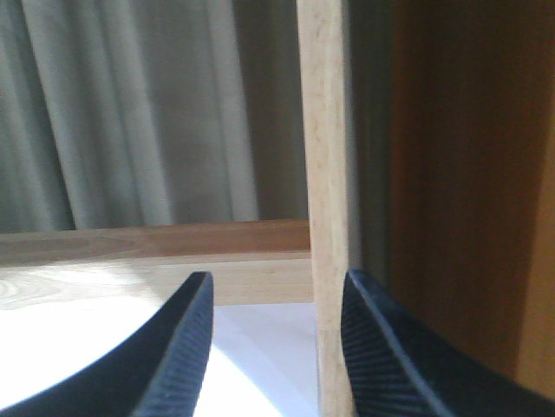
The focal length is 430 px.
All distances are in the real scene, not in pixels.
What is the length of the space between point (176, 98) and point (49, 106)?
0.566 ft

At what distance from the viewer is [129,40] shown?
1.918ft

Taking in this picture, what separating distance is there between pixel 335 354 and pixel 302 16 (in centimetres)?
13.1

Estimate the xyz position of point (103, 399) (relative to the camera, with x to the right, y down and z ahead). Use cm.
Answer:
(-2.5, 3.0, 6.3)

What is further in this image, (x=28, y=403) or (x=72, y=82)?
(x=72, y=82)

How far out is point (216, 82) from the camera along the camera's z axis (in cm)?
58.4

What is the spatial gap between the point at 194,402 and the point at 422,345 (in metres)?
0.051

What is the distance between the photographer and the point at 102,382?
0.219 ft

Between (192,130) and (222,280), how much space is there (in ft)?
0.950

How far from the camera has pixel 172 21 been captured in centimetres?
57.3

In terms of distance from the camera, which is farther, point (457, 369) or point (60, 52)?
point (60, 52)

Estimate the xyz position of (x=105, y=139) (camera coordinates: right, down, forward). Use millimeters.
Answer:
(-247, -81, 620)

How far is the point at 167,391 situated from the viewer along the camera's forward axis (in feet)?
0.237

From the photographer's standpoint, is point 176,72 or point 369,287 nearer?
point 369,287

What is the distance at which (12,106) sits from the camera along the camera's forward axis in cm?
59.8

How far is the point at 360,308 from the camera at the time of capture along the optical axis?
0.097m

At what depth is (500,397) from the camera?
6.2 centimetres

